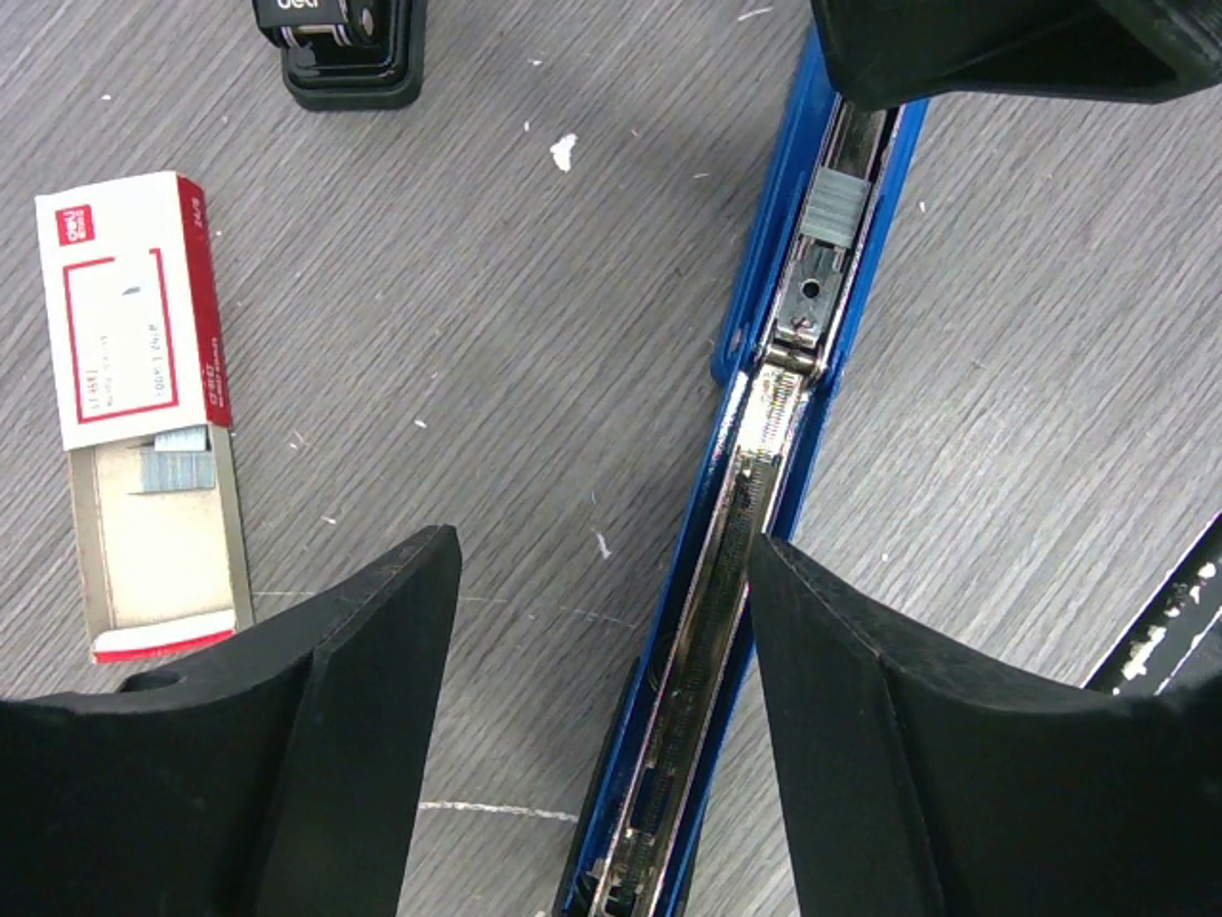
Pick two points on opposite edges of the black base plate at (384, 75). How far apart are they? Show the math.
True size ≈ 3.7 cm
Edge pixels: (283, 55), (422, 55)
Apparent size = 422 - 283 = 139 px
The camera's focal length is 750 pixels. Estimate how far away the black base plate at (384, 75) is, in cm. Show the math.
Depth = focal length * true size / apparent size = 750 * 3.7 / 139 = 20.0 cm
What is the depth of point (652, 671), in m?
0.16
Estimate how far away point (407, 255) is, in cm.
20.1
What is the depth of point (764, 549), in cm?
13.7
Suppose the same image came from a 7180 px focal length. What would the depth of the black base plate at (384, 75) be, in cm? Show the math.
Depth = focal length * true size / apparent size = 7180 * 3.7 / 139 = 191.1 cm
